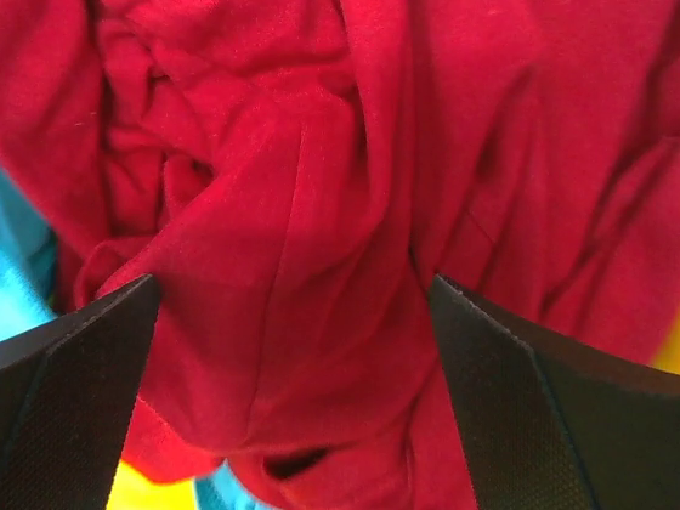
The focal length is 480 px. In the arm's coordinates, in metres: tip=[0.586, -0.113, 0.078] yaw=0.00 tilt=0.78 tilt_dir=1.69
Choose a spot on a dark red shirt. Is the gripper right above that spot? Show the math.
Dark red shirt: pixel (296, 207)
Where the gripper would land: (292, 285)
Gap right in the picture ≈ 0.003 m
Gap up in the picture ≈ 0.026 m
Picture right, in the arm's axes = (cos(yaw), sin(yaw)) = (cos(0.00), sin(0.00)) = (1.000, 0.000)
Picture up, in the arm's axes = (-sin(yaw), cos(yaw)) = (0.000, 1.000)
Move = gap right * picture right + gap up * picture up = 0.003 * (1.000, 0.000) + 0.026 * (0.000, 1.000) = (0.003, 0.026) m
Goal = tip + move = (0.586, -0.113) + (0.003, 0.026) = (0.589, -0.087) m
Length of the move = sqrt(0.003^2 + 0.026^2) = 0.026 m
Lined up (within 0.02 m)? 0.026 >= 0.02, so no
